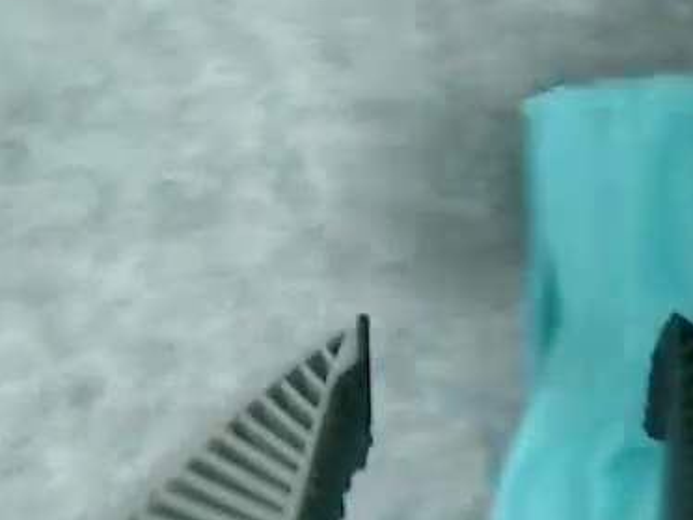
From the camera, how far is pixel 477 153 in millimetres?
147

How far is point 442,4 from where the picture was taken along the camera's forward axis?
0.14 m

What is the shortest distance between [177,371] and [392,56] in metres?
0.07

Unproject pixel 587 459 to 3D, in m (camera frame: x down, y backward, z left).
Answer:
(0.034, -0.143, -0.041)

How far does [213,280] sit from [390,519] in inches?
2.17

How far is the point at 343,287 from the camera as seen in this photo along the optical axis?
0.15 m

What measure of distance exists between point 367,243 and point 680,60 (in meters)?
0.06

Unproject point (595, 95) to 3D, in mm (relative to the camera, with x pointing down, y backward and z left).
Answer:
(-28, -137, -42)

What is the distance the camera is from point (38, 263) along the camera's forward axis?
0.17m

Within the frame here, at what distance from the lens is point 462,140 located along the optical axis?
0.483 feet

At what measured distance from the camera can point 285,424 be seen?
10.5cm

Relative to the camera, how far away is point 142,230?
16.0cm

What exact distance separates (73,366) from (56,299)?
0.01m

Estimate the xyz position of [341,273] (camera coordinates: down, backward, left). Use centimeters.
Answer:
(0.2, -15.5, 0.1)

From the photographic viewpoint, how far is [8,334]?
0.17 metres

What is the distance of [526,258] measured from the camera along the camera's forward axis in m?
0.15

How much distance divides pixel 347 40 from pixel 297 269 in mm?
42

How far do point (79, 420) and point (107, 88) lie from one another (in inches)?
2.47
